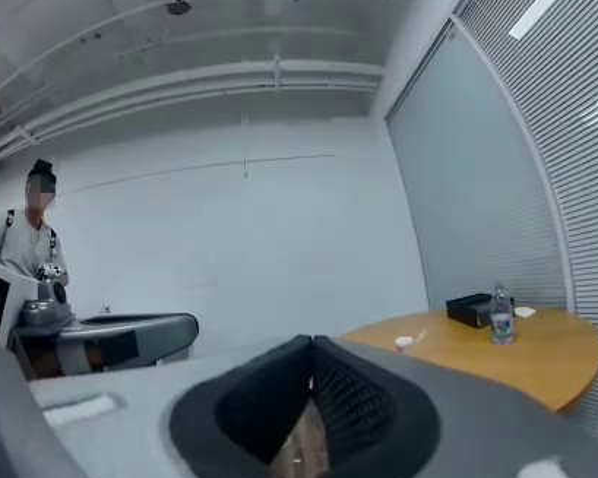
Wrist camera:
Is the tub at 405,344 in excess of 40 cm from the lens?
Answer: yes
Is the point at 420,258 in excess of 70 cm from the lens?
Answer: yes
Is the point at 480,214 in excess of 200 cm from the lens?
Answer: no
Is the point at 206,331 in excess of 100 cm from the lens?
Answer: yes
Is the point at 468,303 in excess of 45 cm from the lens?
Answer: yes
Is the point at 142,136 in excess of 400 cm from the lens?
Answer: no
